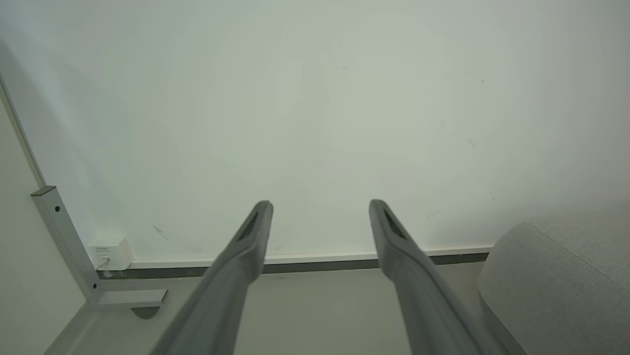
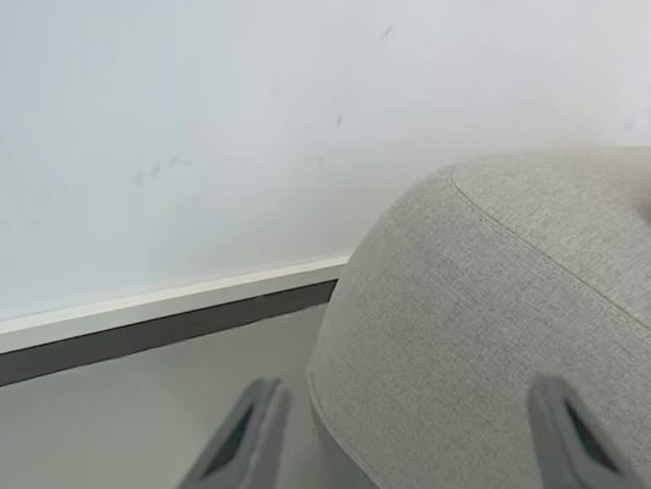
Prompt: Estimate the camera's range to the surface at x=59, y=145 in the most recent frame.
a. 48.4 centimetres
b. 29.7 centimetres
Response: a.

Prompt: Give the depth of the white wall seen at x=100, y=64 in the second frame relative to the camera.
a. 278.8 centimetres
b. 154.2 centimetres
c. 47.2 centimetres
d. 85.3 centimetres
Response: c.

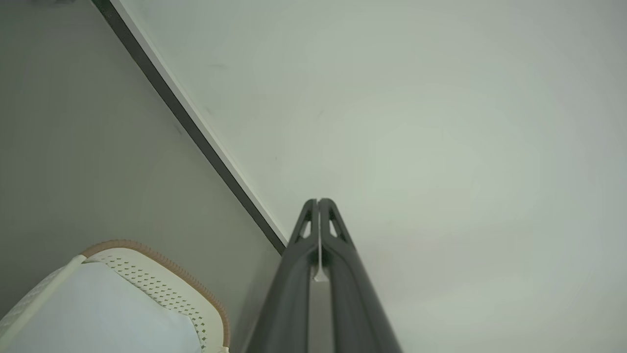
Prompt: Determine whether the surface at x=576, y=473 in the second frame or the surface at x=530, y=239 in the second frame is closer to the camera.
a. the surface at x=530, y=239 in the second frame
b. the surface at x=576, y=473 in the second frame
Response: b.

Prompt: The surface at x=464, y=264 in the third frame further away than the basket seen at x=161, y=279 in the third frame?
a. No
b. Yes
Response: b.

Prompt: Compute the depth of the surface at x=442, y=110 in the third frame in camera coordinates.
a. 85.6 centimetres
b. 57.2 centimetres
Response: b.

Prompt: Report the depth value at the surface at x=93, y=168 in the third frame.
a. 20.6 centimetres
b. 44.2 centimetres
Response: b.

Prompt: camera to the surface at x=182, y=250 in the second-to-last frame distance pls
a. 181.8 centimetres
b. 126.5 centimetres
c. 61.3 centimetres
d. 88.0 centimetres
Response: c.

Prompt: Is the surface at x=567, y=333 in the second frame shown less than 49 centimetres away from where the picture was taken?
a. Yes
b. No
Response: a.

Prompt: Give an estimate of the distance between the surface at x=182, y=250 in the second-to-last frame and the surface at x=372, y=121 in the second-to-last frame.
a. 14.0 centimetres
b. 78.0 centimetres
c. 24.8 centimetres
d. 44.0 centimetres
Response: c.

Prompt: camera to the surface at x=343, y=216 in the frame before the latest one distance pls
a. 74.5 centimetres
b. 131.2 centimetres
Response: a.

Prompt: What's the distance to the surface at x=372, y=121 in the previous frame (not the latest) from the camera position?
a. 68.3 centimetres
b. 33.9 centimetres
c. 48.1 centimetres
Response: a.

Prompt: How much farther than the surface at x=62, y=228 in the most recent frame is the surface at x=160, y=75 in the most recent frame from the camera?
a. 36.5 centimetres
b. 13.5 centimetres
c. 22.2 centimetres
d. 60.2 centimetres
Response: c.

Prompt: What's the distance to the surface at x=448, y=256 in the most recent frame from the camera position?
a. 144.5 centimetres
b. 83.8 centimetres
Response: b.

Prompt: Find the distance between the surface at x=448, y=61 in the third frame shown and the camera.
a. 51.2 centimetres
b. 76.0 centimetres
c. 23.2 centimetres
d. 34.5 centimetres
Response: a.

